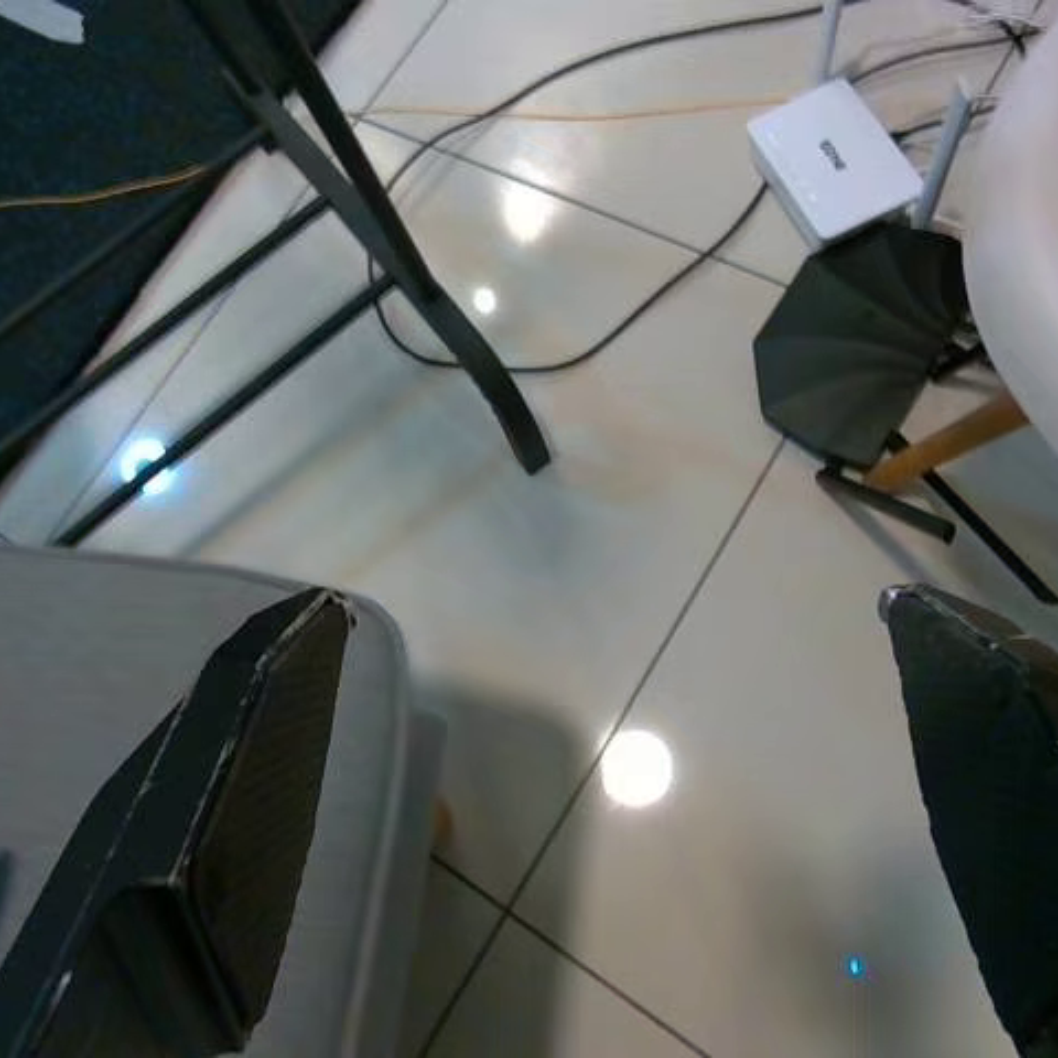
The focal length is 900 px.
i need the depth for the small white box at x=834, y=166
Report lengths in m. 0.794
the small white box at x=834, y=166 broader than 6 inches No.
